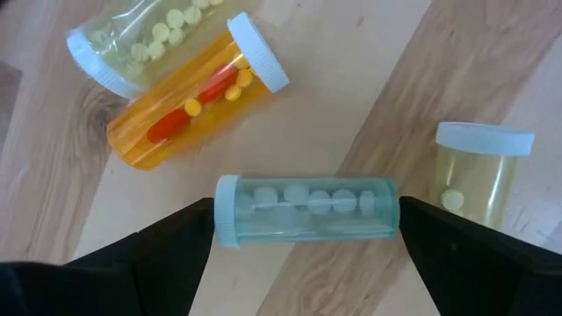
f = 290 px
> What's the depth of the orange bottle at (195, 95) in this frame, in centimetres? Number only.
10.1
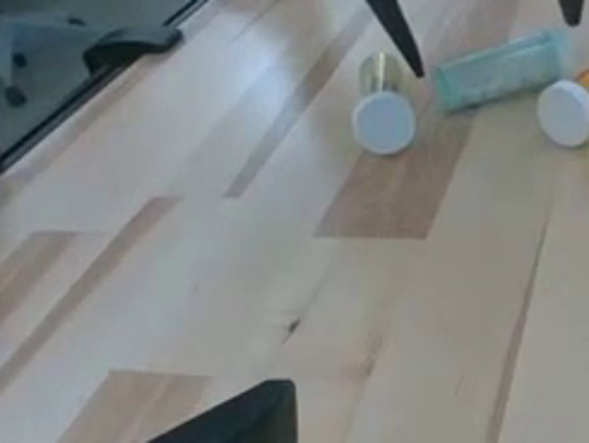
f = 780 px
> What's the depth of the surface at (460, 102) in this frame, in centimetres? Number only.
36.2
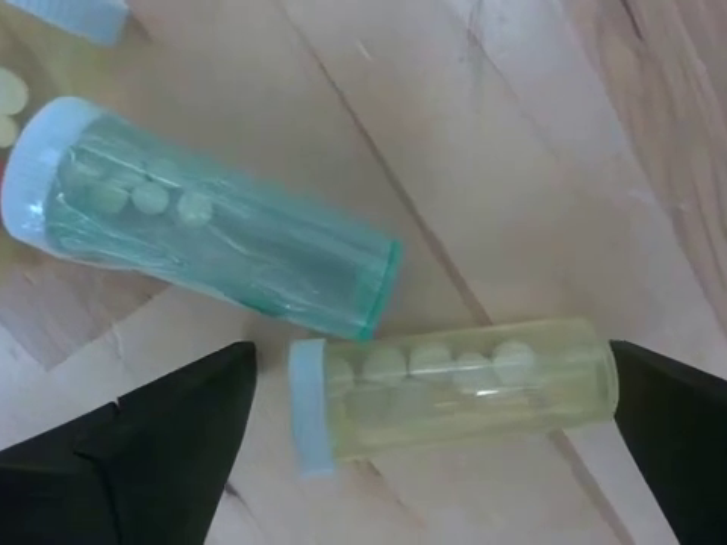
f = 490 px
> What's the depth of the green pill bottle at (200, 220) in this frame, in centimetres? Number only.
8.9
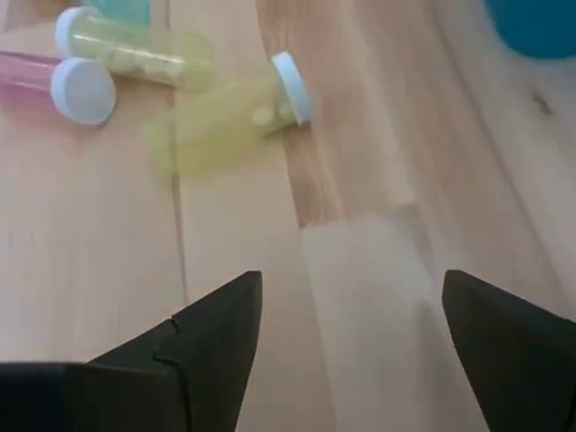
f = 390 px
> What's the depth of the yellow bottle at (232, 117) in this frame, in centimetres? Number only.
16.8
